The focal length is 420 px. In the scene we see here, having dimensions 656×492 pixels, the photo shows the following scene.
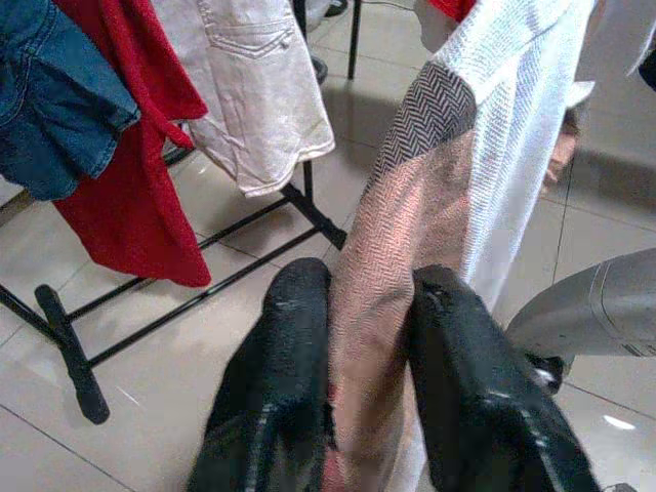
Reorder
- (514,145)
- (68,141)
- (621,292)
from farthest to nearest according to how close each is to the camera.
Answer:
(68,141), (621,292), (514,145)

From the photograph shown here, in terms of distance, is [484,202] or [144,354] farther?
[144,354]

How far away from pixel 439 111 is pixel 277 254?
100.1 centimetres

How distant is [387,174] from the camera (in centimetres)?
8.1

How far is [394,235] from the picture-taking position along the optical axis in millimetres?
79

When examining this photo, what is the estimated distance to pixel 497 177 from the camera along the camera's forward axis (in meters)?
0.104

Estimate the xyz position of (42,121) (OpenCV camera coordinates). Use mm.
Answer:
(-351, -158, 503)

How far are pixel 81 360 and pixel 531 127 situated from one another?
103.0 cm

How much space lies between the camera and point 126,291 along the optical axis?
1.032 m

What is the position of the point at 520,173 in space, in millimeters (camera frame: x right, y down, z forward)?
(57, -23, 125)

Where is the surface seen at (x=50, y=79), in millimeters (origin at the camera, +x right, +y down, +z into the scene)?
(-309, -189, 455)

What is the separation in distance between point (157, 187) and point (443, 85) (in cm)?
63.6

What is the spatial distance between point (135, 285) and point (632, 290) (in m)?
1.013

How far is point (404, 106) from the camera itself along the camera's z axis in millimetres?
84

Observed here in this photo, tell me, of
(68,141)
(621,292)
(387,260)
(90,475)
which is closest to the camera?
(387,260)

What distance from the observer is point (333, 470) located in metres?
0.093

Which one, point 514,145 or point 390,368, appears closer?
point 390,368

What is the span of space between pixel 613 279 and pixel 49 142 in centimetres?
67.1

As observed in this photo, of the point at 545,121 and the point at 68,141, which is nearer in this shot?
the point at 545,121

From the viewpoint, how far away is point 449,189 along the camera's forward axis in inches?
3.50

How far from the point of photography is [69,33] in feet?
1.433

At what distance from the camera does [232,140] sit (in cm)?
67.6

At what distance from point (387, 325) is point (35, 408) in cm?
106.7
